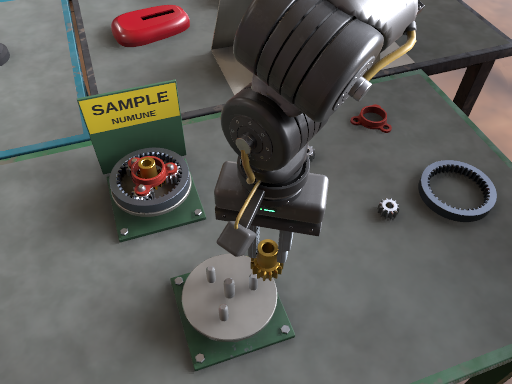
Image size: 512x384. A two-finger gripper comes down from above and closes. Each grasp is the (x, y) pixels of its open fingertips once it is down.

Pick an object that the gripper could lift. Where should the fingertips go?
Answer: [[371, 205], [403, 217]]

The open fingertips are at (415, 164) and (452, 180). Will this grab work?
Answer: Yes

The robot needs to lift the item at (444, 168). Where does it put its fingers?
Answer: [[415, 174], [436, 183]]

